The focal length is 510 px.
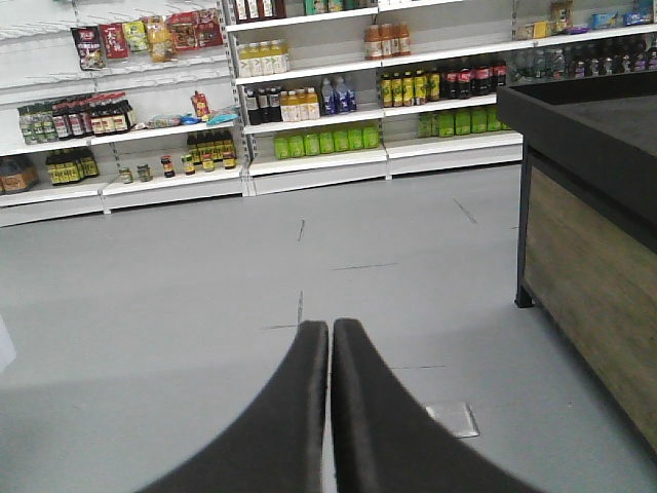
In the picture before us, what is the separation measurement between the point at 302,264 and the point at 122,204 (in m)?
1.563

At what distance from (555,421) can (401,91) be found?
90.33 inches

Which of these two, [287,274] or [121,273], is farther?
[121,273]

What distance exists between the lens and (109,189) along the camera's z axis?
321.9 centimetres

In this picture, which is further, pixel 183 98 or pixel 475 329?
pixel 183 98

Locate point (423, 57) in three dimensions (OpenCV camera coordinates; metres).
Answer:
(0.574, -1.042, 3.032)

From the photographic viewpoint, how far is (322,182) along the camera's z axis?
3.197 m

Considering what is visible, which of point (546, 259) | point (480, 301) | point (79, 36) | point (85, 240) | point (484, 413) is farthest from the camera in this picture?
point (79, 36)

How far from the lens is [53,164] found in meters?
3.315

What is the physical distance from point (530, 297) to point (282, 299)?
35.23 inches

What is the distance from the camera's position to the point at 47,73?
10.725 feet

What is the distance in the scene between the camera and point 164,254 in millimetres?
2515

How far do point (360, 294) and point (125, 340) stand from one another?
2.864 feet

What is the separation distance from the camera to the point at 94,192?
3182 mm

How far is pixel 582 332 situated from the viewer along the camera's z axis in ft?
4.271

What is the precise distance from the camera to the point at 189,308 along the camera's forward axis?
2000 mm

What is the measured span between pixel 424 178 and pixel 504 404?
1.943 meters

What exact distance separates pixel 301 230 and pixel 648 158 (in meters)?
1.873

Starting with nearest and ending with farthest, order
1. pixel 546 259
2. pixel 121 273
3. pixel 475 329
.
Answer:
pixel 546 259
pixel 475 329
pixel 121 273

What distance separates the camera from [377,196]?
291.9cm

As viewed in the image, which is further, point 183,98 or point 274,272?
point 183,98

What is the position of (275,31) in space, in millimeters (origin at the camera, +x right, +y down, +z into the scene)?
(-320, -1258, 3193)

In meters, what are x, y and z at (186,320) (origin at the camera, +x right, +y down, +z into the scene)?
(-0.527, 0.334, 1.914)
